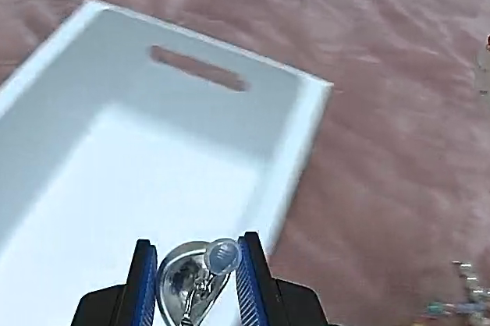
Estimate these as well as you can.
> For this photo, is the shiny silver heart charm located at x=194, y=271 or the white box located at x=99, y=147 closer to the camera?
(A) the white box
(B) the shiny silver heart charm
B
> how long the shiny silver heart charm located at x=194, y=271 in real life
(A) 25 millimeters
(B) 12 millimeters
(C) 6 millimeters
A
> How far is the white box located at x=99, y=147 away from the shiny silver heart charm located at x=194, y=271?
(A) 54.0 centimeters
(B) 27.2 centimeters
B
